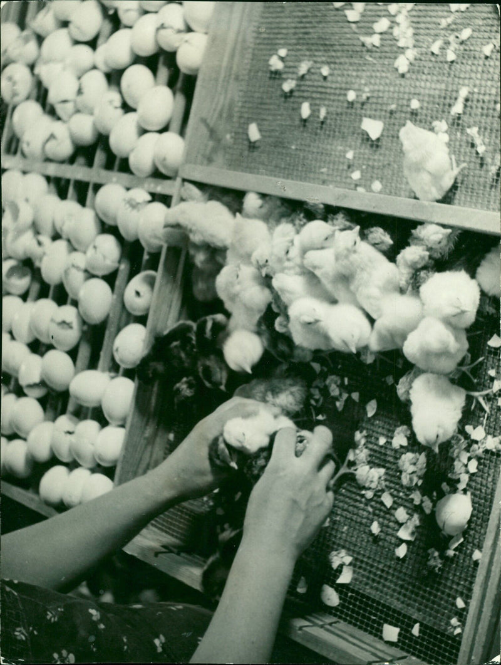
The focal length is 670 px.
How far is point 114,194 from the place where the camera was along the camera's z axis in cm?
107

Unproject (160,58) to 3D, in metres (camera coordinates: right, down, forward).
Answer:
(-0.14, -0.44, 1.06)

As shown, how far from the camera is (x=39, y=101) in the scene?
120 cm

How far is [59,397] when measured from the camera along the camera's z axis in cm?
114

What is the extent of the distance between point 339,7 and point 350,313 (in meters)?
0.44

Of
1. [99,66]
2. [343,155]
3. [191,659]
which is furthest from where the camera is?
[99,66]

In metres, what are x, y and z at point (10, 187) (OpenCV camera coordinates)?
(-0.42, -0.26, 1.18)

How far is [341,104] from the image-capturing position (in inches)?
36.2

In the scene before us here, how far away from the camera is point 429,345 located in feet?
2.53

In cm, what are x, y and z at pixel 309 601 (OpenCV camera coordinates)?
(8, 36, 89)

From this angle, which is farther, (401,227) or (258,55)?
(258,55)

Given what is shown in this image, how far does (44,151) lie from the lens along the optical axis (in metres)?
1.17

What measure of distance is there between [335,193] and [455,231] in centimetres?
16

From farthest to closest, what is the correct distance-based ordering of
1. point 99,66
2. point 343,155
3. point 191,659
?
point 99,66
point 343,155
point 191,659

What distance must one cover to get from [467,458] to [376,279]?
9.6 inches

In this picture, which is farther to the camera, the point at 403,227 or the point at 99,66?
the point at 99,66

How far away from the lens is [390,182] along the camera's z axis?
870 millimetres

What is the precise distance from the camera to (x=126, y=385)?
1041 millimetres

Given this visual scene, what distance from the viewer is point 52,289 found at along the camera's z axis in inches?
45.6

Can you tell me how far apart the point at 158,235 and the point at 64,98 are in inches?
12.5

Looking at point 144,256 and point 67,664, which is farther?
point 144,256

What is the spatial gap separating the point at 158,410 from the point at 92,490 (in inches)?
6.4

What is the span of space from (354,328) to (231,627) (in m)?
0.38
